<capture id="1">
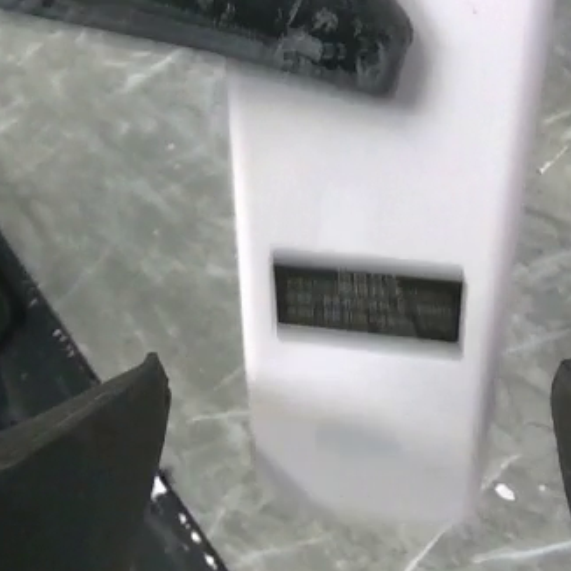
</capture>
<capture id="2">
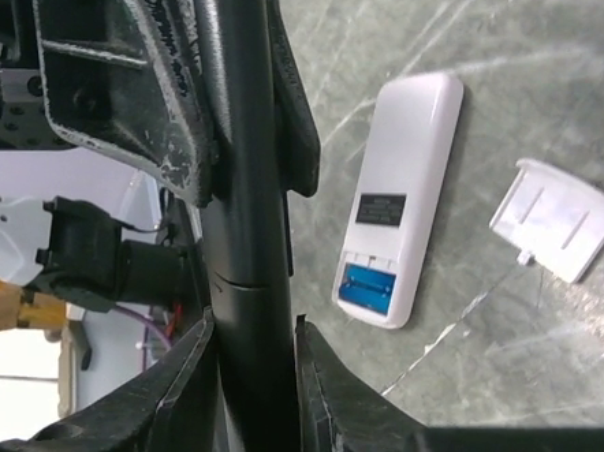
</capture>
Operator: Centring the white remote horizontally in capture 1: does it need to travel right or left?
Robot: left
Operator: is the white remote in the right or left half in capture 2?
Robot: right
